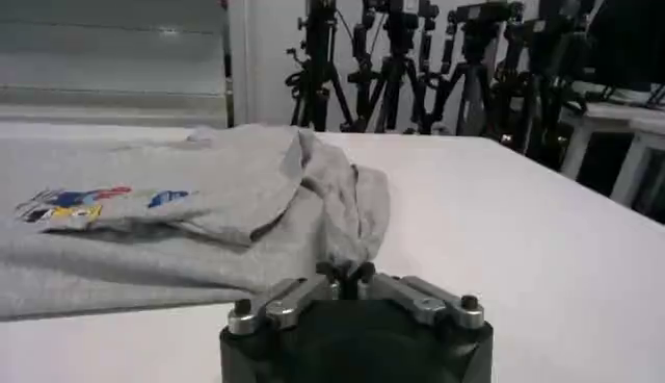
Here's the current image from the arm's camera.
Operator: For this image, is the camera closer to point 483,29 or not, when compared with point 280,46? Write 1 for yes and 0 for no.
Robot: 1
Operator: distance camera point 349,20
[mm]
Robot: Depth: 1425mm.
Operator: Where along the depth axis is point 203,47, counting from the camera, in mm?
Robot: The camera is 1130mm from point 203,47.
